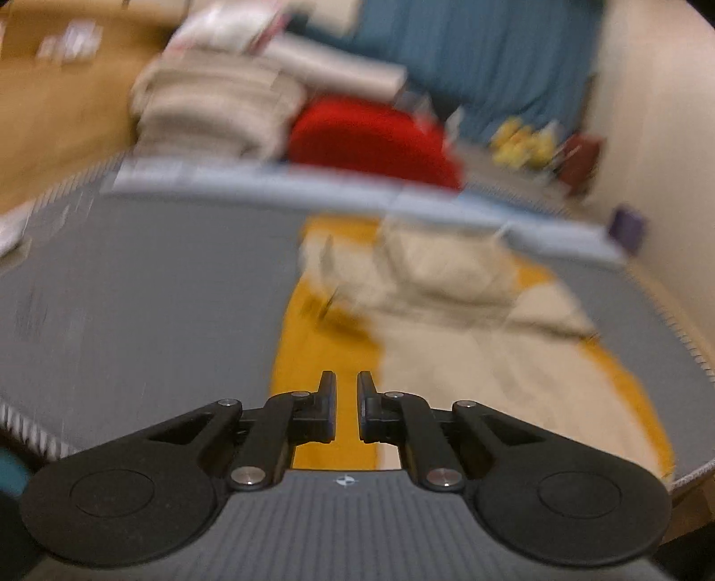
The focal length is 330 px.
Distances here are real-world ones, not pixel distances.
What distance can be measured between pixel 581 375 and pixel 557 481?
1.775ft

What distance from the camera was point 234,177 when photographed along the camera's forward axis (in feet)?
2.767

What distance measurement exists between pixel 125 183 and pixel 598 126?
225.6 cm

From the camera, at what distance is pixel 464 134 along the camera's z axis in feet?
6.544

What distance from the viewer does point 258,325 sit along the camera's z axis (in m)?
0.444

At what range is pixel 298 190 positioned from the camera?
85.7cm

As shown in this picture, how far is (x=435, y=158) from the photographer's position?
3.272 feet

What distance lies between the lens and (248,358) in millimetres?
394

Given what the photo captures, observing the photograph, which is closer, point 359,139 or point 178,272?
point 178,272

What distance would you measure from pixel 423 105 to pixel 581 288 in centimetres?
87.1

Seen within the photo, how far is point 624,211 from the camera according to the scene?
4.071 feet

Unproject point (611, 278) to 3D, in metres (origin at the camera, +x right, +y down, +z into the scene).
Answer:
(0.933, -0.066, 0.924)

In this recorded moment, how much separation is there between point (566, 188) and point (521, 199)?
1.215 ft

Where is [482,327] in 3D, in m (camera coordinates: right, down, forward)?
(0.217, 0.050, 0.517)

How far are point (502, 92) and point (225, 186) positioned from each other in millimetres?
2042

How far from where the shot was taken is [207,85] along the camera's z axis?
883mm

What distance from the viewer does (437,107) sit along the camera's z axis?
109.8 centimetres

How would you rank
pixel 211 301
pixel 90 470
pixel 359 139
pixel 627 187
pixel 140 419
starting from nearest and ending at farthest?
pixel 90 470, pixel 140 419, pixel 211 301, pixel 359 139, pixel 627 187

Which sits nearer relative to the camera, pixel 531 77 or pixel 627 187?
pixel 627 187

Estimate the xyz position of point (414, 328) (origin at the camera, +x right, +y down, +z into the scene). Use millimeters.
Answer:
(93, 46, 478)

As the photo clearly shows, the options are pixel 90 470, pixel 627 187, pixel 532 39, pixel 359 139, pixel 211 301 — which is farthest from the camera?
pixel 532 39

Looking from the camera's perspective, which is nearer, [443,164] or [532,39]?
[443,164]

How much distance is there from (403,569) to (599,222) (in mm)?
2001
